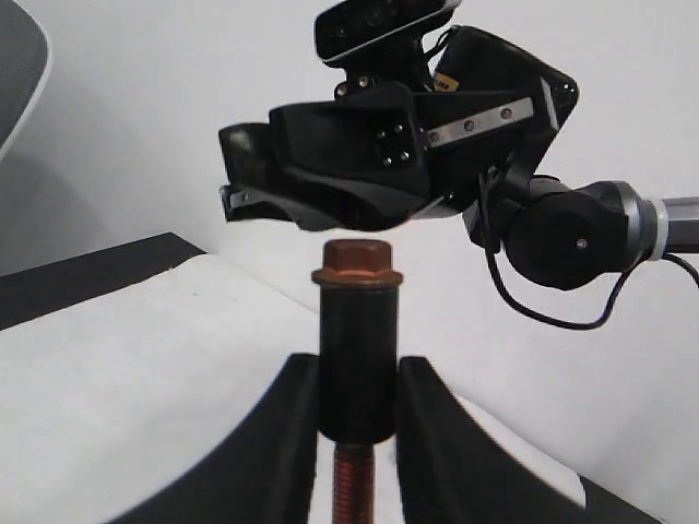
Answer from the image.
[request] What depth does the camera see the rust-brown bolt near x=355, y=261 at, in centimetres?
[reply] ~11.1 centimetres
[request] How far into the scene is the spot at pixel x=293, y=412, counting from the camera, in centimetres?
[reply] ~8.9 centimetres
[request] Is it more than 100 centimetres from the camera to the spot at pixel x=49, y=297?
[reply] no
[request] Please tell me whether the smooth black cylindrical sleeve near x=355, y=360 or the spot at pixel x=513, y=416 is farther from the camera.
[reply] the spot at pixel x=513, y=416
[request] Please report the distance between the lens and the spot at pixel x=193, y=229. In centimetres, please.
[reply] ~80.4 centimetres
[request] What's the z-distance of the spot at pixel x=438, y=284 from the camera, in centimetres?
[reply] ~71.5 centimetres
